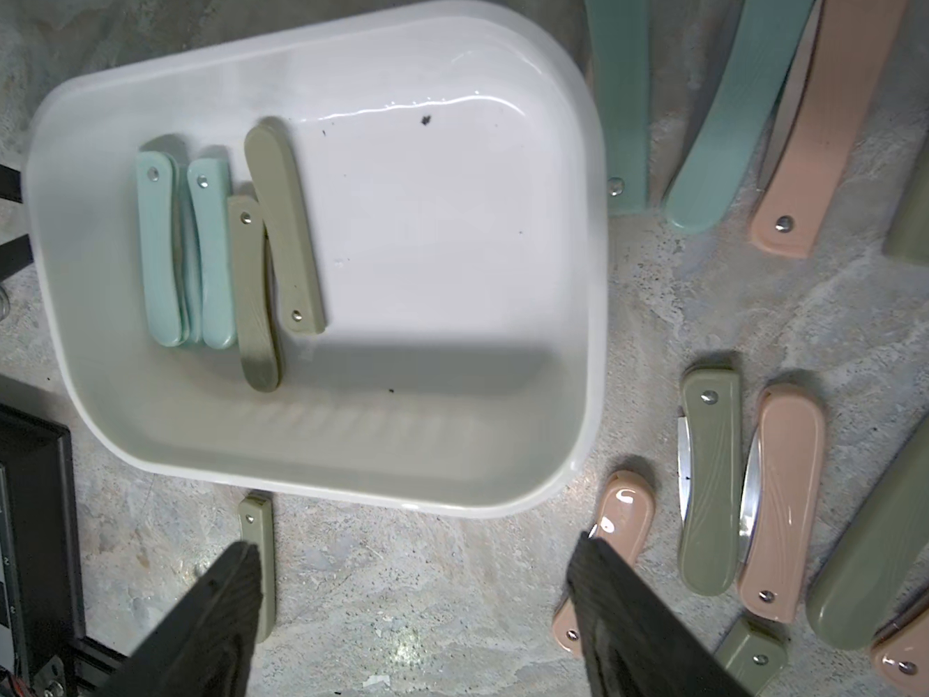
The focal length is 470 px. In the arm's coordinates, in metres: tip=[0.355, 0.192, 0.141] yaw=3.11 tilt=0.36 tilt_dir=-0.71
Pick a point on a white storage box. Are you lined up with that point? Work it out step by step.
White storage box: at (414, 245)
Spot straight below the gripper: (490, 343)
Gap right in the picture ≈ -0.037 m
Gap up in the picture ≈ 0.041 m
Picture right, in the arm's axes = (cos(yaw), sin(yaw)) = (cos(3.11), sin(3.11)) = (-1.000, 0.032)
Picture up, in the arm's axes = (-sin(yaw), cos(yaw)) = (-0.032, -1.000)
Move = gap right × picture right + gap up × picture up = -0.037 × (-1.000, 0.032) + 0.041 × (-0.032, -1.000) = (0.036, -0.042) m
Goal = tip + move = (0.355, 0.192) + (0.036, -0.042) = (0.391, 0.150) m
Distance to move = √(0.036² + (-0.042)²) = 0.055 m
Lined up (within 0.02 m)? 0.055 ≥ 0.02, so no
